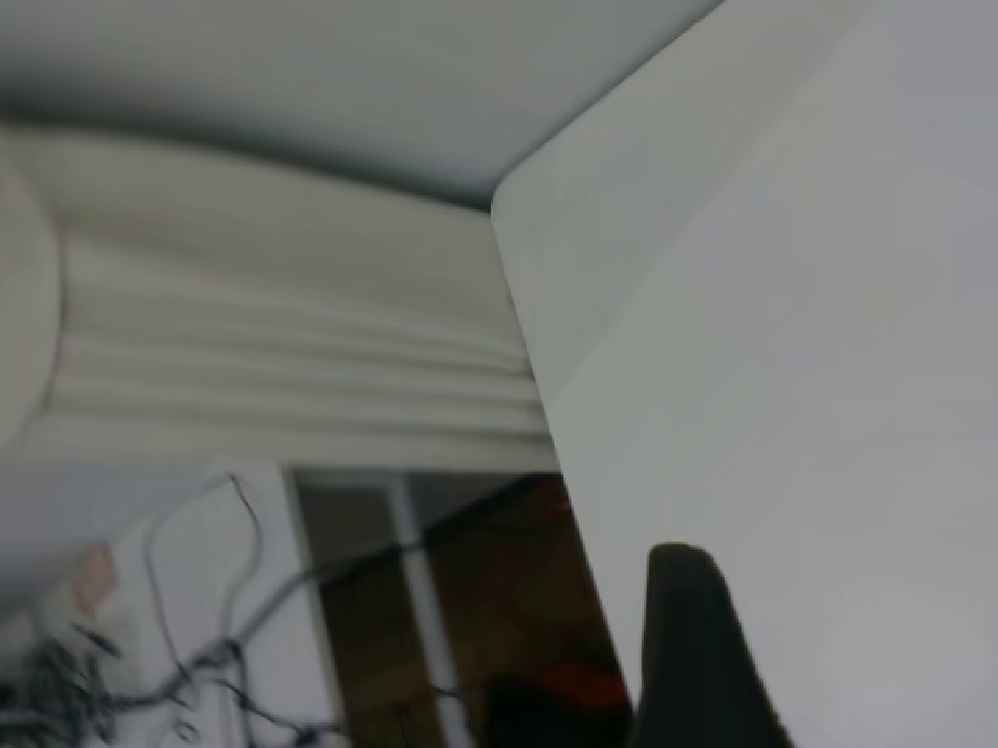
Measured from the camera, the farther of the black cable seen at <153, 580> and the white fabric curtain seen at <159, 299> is the black cable.
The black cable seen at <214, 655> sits 98.7 cm from the camera.
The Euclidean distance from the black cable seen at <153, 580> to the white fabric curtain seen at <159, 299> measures 66.7 cm.
